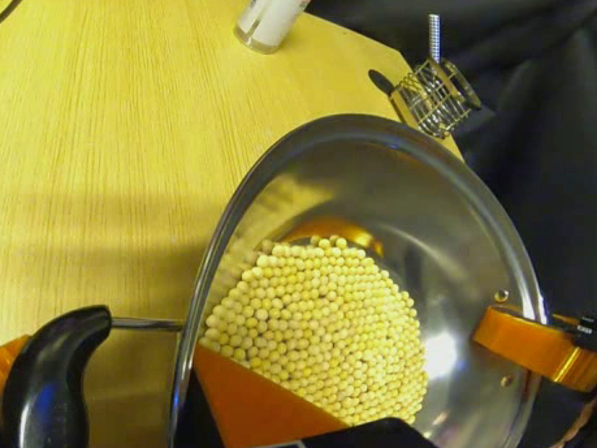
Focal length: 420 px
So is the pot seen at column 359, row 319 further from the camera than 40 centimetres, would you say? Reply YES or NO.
NO
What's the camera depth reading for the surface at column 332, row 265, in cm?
Roughly 23.9 centimetres
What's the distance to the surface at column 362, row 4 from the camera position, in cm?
Roughly 60.7 centimetres
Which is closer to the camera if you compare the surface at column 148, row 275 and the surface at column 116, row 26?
The surface at column 148, row 275
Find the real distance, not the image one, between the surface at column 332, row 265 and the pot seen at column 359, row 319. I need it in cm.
Roughly 4.0 centimetres
